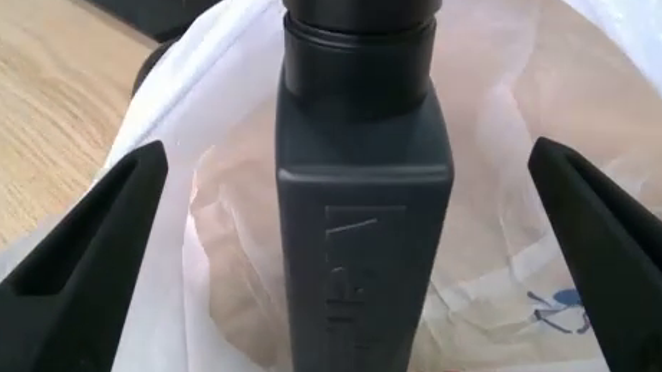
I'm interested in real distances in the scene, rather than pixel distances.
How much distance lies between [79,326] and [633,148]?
0.786 ft

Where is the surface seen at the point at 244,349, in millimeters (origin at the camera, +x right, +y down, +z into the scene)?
(-29, 54, 157)

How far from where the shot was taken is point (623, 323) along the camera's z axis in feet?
0.28

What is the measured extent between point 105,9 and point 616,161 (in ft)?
1.24

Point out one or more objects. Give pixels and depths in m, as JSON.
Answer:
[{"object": "packet", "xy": [546, 315], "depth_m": 0.180}, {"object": "shopping bag", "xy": [579, 86], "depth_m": 0.235}]

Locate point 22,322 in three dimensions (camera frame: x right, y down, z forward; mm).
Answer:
(-45, 20, 68)

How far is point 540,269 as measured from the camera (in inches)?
7.66

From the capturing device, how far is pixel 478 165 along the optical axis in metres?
0.23

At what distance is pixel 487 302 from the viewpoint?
18.4 centimetres

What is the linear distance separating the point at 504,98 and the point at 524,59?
0.02 m

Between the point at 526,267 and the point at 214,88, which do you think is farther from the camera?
the point at 526,267

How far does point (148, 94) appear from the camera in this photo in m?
0.15

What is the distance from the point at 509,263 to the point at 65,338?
0.17 metres

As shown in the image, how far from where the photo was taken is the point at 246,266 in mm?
177

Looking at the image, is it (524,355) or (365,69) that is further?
(524,355)

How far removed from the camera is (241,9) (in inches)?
5.93

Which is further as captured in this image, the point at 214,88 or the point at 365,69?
the point at 214,88

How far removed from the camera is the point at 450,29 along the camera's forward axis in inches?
8.36
